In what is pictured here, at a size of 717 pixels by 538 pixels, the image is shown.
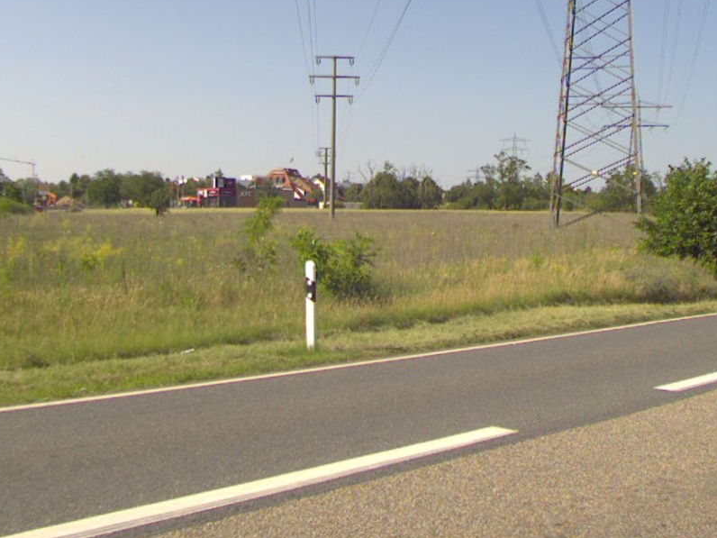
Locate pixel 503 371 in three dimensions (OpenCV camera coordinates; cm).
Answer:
(158, 108, 987)

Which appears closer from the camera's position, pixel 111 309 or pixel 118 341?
pixel 118 341

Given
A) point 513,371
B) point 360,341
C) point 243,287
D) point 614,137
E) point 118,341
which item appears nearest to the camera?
point 513,371

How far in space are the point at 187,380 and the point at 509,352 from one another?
4.39m

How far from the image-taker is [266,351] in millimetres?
11222

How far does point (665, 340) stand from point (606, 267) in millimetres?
9011

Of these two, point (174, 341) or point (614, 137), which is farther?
point (614, 137)

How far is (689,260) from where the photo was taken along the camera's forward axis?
28.5 m

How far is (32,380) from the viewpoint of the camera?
9072 mm

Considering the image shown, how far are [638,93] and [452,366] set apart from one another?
56.7 metres

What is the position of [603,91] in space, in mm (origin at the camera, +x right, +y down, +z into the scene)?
(17376, -12158, 63183)

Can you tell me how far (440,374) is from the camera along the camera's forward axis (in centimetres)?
963

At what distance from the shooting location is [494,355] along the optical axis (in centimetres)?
1109

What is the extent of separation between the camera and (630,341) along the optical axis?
42.3 ft

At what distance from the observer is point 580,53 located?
63.6 meters

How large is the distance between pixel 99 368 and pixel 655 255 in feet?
65.7

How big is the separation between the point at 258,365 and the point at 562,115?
57431mm

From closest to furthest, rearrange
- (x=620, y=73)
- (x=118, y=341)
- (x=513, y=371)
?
(x=513, y=371)
(x=118, y=341)
(x=620, y=73)

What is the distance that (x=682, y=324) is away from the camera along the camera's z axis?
50.4ft

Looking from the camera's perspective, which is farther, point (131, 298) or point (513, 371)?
point (131, 298)

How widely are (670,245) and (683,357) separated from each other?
19.5 meters

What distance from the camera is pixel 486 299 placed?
1667 cm

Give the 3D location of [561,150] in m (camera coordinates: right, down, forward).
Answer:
(14.56, -8.22, 63.93)
